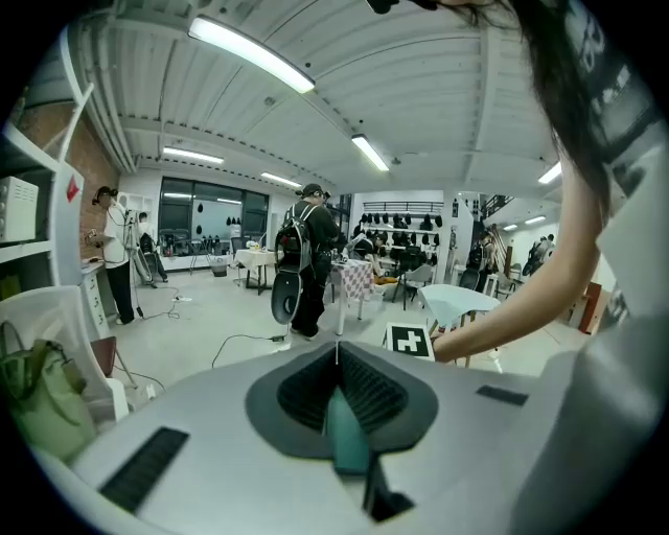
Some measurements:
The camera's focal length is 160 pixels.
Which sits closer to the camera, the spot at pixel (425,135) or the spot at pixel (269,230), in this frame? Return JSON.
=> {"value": "spot at pixel (425,135)"}
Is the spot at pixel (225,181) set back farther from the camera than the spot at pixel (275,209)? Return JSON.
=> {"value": false}
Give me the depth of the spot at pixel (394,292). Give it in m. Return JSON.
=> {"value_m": 2.67}
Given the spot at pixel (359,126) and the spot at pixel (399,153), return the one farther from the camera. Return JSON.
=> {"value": "spot at pixel (399,153)"}
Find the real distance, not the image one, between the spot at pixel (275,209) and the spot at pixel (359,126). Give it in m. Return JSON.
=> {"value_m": 3.87}
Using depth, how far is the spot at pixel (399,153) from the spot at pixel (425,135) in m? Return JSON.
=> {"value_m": 0.71}
